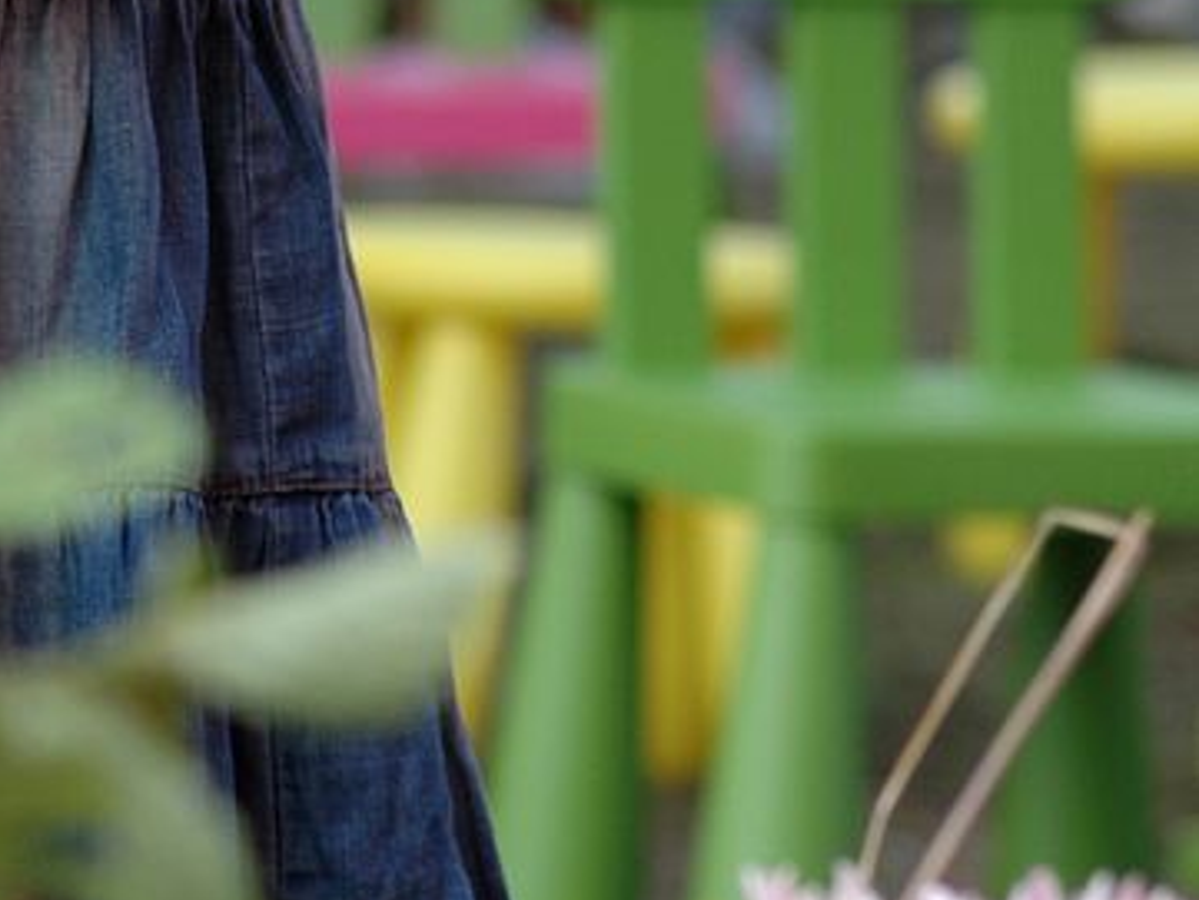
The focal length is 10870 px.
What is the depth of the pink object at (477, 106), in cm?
830.5
